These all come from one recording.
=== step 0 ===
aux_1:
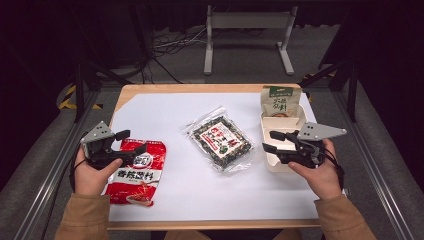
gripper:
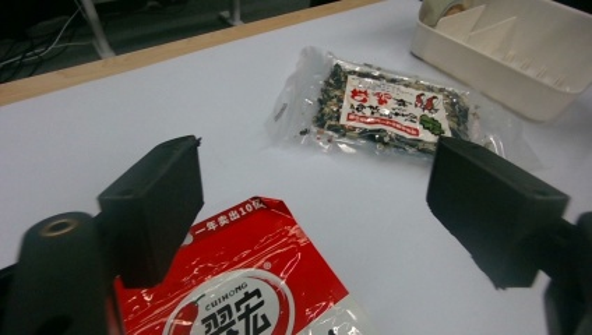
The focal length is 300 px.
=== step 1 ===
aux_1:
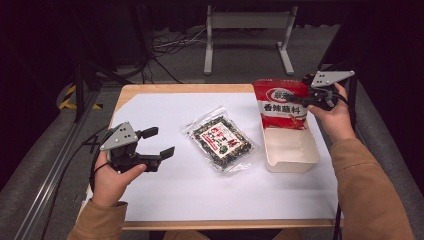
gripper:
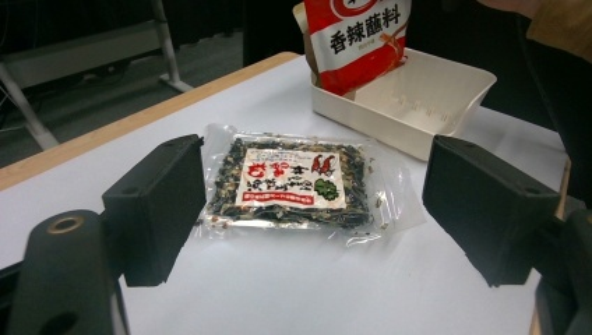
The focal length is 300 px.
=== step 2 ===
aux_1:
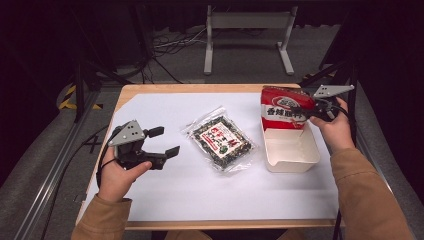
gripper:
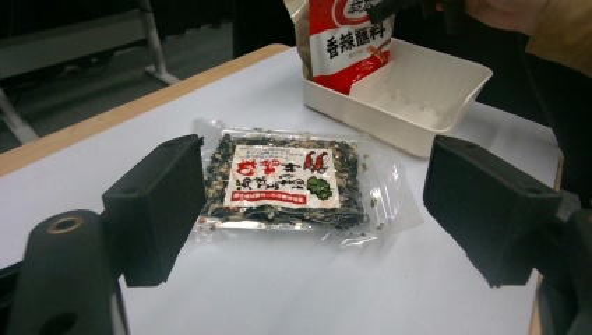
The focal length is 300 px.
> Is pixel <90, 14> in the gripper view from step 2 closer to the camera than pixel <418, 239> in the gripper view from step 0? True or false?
false
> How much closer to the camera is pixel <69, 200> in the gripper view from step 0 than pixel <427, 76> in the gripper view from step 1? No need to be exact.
0.23 m
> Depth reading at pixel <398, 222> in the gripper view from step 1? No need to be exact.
0.32 m
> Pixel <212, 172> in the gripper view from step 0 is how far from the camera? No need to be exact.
0.28 m
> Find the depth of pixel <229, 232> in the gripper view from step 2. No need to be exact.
0.30 m
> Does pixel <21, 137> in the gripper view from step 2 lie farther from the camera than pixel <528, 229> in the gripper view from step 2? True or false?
true
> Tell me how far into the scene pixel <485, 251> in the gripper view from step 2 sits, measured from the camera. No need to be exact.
0.08 m
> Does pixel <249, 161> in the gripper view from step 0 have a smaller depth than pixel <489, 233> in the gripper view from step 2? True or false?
false
